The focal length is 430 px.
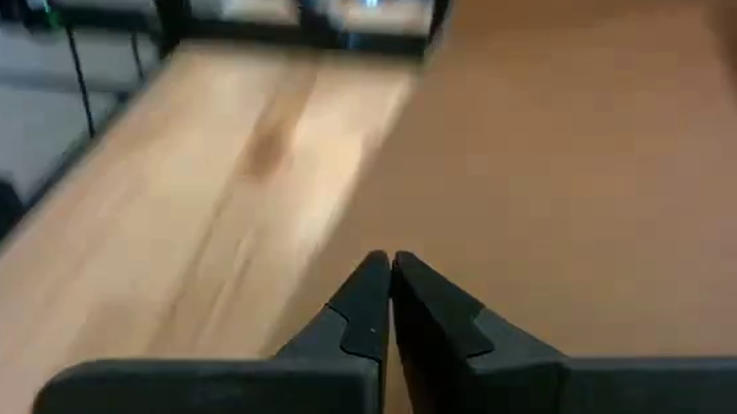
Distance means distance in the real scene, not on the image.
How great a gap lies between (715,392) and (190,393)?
4.2cm

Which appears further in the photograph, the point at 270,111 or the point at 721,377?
the point at 270,111

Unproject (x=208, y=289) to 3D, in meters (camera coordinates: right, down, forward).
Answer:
(-0.114, 0.059, 0.301)

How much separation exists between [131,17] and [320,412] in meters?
0.559

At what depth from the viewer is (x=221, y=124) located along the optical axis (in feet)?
1.357

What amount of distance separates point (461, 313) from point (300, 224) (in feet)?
0.898

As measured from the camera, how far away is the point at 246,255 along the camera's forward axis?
31.9cm

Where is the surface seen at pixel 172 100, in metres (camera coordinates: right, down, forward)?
(-0.203, -0.110, 0.437)

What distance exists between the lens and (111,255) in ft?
1.048

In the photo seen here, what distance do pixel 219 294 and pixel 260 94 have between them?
0.767 ft

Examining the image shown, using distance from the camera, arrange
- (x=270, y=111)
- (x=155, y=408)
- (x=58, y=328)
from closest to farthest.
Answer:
(x=155, y=408) → (x=58, y=328) → (x=270, y=111)

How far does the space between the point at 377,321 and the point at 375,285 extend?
0.015 meters

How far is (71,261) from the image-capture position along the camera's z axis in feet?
1.044

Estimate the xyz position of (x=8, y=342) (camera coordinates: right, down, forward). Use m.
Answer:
(-0.243, 0.091, 0.282)

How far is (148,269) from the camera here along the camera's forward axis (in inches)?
12.28

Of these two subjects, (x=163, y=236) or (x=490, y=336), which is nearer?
(x=490, y=336)

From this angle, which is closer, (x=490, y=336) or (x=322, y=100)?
(x=490, y=336)

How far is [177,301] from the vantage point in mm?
296

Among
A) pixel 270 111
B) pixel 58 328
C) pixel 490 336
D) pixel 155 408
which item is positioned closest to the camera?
pixel 155 408

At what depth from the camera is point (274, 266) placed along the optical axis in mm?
313

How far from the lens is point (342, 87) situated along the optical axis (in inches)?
18.11

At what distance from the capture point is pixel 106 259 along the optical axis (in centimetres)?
31.8
